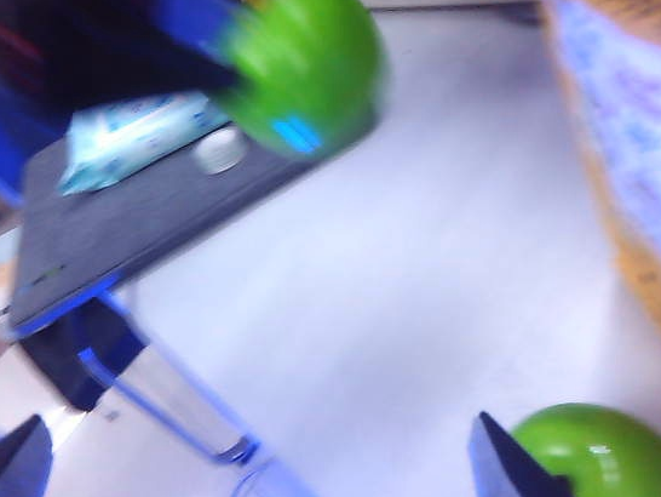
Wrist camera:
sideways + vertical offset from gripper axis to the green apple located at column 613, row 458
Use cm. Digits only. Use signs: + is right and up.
+11.4, -9.6
